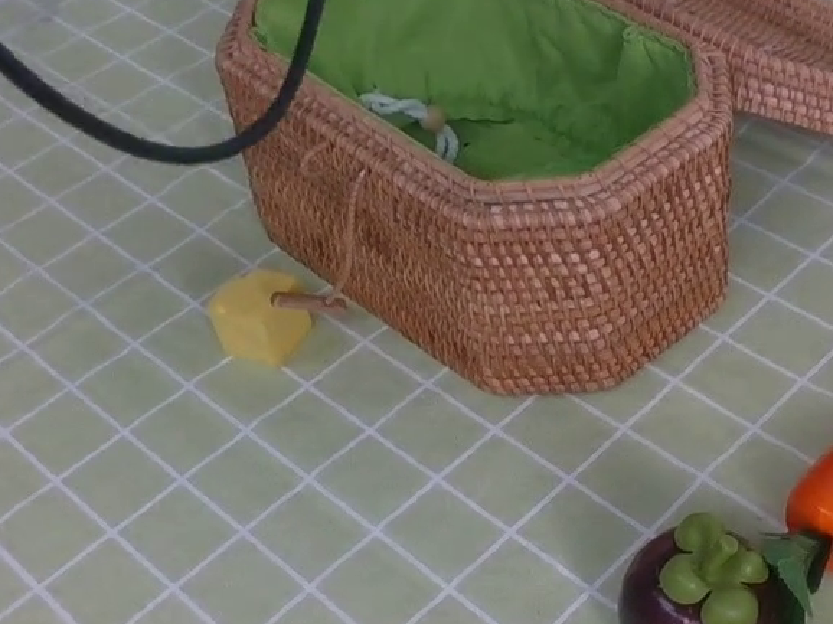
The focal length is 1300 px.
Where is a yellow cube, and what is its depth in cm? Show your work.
Pixel: (264, 329)
Opposite edges: (244, 274), (280, 366)
Size in pixels = sqrt((280 - 244)^2 + (366 - 274)^2) = 99 px
Physical size ≈ 5.1 cm
Distance = focal length * physical size / size in pixels = 1300 * 5.1 / 99 = 67.0 cm
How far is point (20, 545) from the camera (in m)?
0.609
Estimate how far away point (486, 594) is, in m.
0.565
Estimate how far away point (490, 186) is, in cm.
56.0
